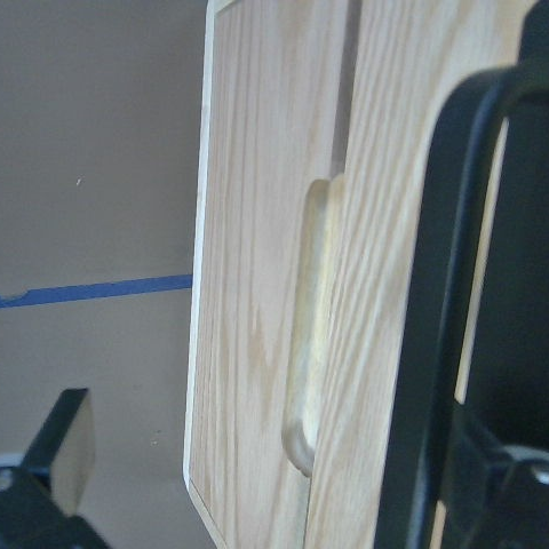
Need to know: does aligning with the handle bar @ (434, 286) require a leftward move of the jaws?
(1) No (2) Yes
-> 1
